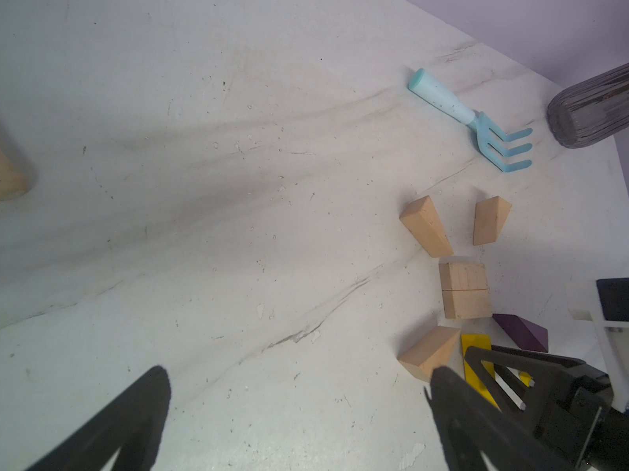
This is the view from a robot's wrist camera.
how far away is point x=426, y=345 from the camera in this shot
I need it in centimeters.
27.5 cm
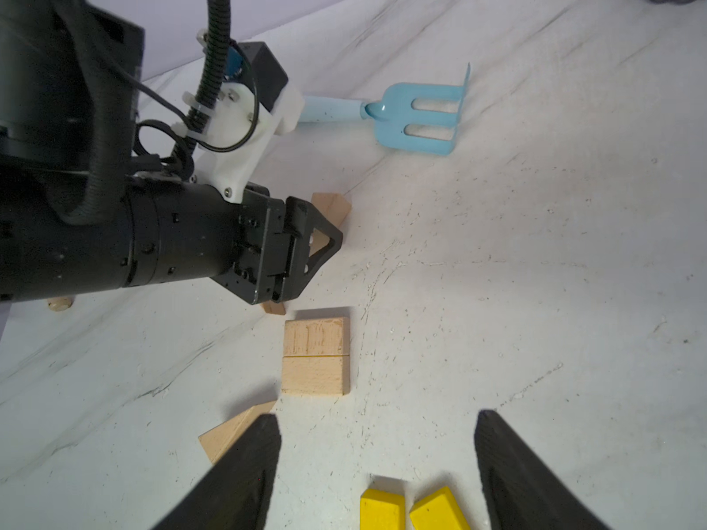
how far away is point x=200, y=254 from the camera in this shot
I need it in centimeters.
19.1 cm
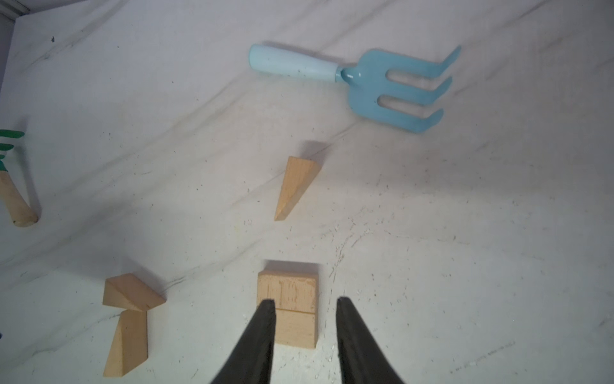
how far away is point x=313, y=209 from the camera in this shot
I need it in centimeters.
23.2 cm
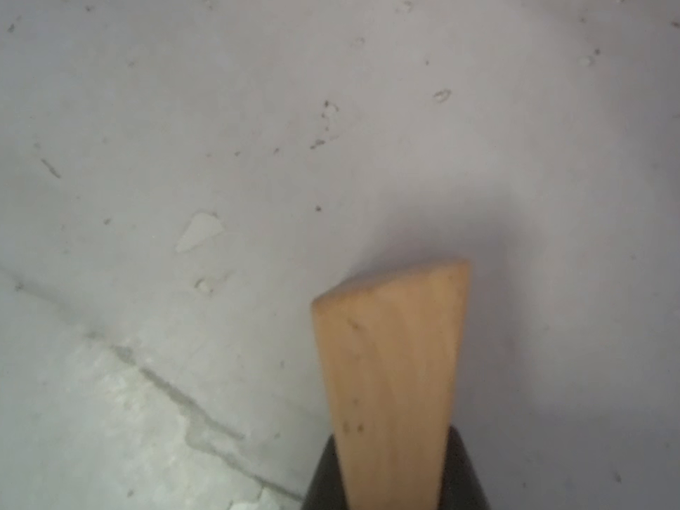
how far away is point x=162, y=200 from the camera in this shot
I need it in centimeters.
11.2 cm
